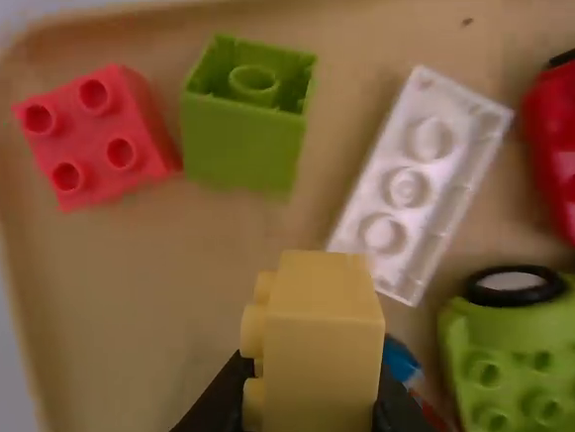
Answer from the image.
Work out how far the white block at (x=410, y=182) is from the camera's viewpoint.
A) 7.8cm
B) 11.0cm
C) 5.6cm
Answer: B) 11.0cm
For this image, determine the depth of pixel (x=188, y=147).
A) 7.5cm
B) 10.6cm
C) 20.9cm
D) 14.9cm
Answer: B) 10.6cm
Between the yellow block at (x=321, y=351) and the white block at (x=410, y=182), how far is it?
A) 4.5cm
B) 6.4cm
Answer: B) 6.4cm
Is the gap between the camera and the yellow block at (x=321, y=351) smaller than 10cm?
A) No
B) Yes
Answer: B) Yes
Do you think pixel (x=184, y=402) or pixel (x=371, y=180) is closer to the camera?
A) pixel (x=184, y=402)
B) pixel (x=371, y=180)
Answer: B) pixel (x=371, y=180)
Let me check the distance from pixel (x=73, y=368) to pixel (x=188, y=147).
A) 9.0cm
B) 5.4cm
Answer: A) 9.0cm
Is it the case that pixel (x=559, y=140) is closer to the camera than pixel (x=73, y=368)?
A) No
B) Yes
Answer: B) Yes
